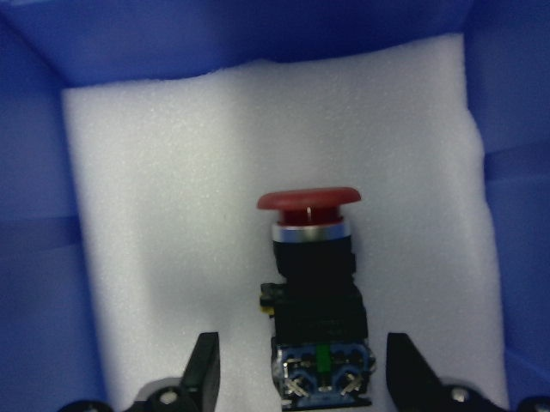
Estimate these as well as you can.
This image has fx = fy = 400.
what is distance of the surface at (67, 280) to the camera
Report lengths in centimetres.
15.6cm.

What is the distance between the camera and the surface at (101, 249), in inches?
6.7in.

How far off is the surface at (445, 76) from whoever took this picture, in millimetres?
169mm.

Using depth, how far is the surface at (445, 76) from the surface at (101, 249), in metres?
0.164m.

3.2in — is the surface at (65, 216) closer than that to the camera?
No.

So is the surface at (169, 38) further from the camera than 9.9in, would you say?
No.

